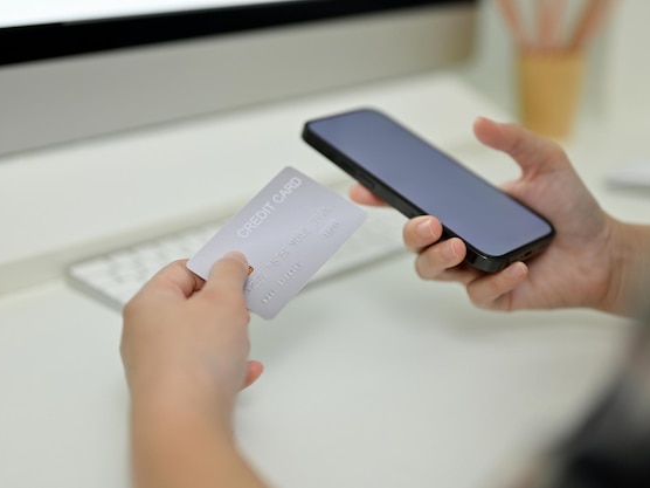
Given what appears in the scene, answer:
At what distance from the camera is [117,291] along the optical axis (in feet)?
1.68

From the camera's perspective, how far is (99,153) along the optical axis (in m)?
0.64

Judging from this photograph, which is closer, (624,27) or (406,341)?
(406,341)

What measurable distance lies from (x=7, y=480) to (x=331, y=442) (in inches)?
6.1

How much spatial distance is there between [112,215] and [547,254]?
1.01ft

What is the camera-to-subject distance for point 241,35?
0.72m

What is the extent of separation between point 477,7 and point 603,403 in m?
0.77

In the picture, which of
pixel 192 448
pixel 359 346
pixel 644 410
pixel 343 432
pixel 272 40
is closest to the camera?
pixel 644 410

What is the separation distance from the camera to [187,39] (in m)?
0.67

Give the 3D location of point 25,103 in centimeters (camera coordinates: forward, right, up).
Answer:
(60, -23, 11)

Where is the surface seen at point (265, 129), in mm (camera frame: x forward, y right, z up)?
(734, -54, 106)

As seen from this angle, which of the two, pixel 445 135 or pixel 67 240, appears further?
pixel 445 135

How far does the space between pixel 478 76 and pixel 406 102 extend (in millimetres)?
207

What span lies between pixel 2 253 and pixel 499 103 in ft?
2.21

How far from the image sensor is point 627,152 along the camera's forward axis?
866 mm

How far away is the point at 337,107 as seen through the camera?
2.62ft

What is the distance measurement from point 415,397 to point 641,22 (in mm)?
722

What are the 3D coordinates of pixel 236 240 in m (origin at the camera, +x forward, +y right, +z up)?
(0.42, -0.05, 0.00)

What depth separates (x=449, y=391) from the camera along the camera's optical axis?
1.46 ft

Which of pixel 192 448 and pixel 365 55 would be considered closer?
pixel 192 448

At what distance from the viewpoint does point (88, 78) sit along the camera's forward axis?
63 cm

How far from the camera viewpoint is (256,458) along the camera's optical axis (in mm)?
388

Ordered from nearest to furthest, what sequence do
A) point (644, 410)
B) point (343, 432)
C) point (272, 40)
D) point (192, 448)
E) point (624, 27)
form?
point (644, 410), point (192, 448), point (343, 432), point (272, 40), point (624, 27)
